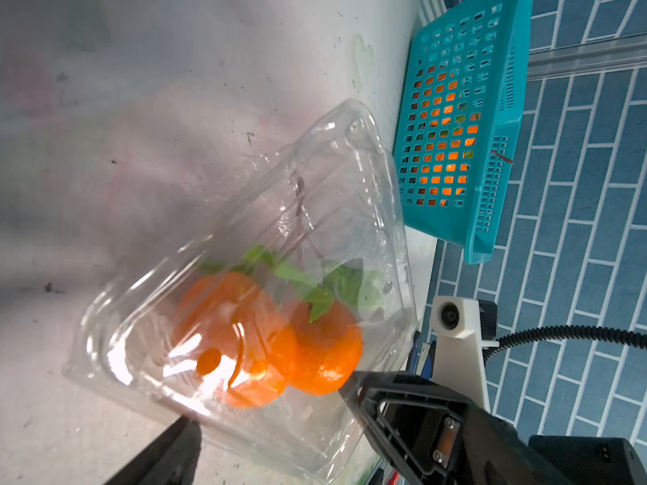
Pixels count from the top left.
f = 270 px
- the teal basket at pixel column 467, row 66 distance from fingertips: 29.9 centimeters
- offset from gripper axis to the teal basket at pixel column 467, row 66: 12.6 centimeters to the right, then 12.4 centimeters up
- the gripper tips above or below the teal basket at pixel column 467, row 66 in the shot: below
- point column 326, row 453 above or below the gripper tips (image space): below
